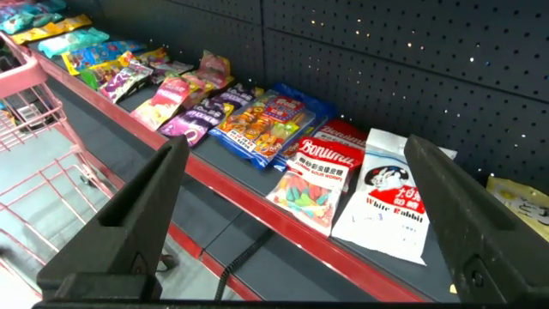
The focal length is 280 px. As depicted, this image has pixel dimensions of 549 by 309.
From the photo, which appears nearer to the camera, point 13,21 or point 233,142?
point 233,142

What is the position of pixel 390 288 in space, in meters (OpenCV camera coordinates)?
(0.170, 0.194, 0.417)

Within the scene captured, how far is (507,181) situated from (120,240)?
0.650 m

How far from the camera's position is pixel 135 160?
3.649 feet

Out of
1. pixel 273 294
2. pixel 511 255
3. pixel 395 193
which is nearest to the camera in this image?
pixel 511 255

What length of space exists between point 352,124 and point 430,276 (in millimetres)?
362

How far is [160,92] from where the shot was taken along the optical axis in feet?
2.381

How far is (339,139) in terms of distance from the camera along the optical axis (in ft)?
1.959

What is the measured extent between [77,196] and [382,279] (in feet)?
3.743

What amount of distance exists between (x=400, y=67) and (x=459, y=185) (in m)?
0.492

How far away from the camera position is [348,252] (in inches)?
17.49

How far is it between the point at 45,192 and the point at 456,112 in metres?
1.405

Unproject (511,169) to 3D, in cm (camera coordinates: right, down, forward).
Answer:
(42.8, 2.2, 51.4)

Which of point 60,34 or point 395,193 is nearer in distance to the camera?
point 395,193

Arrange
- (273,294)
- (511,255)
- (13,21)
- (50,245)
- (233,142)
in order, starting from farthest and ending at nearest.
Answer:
(13,21) → (50,245) → (273,294) → (233,142) → (511,255)

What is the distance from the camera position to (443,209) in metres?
0.100

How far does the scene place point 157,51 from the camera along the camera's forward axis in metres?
0.944

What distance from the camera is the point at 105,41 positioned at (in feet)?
3.429

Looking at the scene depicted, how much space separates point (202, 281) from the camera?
912 millimetres

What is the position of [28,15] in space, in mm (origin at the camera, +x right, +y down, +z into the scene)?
(-1034, -593, 1174)

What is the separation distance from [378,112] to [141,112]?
566 millimetres

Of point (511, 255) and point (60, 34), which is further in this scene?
point (60, 34)

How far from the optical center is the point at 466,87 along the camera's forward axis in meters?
0.481
